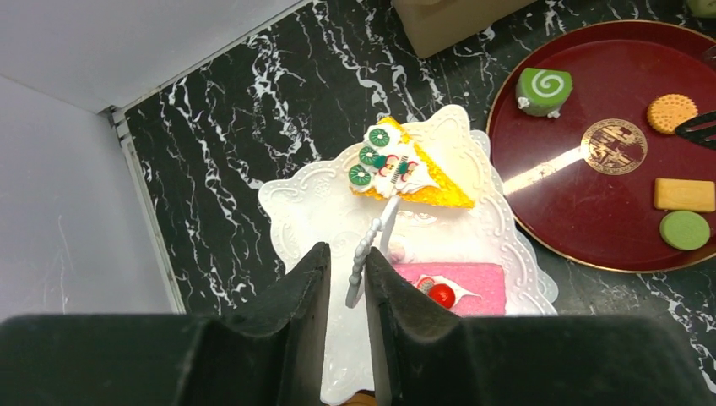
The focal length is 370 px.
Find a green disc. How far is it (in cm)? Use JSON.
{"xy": [685, 228], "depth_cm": 40.4}
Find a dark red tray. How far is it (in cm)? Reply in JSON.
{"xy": [632, 61], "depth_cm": 44.8}
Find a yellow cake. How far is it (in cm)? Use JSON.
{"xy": [396, 168], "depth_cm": 20.0}
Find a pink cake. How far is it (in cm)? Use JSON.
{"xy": [475, 279], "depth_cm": 19.4}
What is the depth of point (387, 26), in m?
0.535
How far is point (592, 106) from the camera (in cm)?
45.1
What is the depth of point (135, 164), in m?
0.607
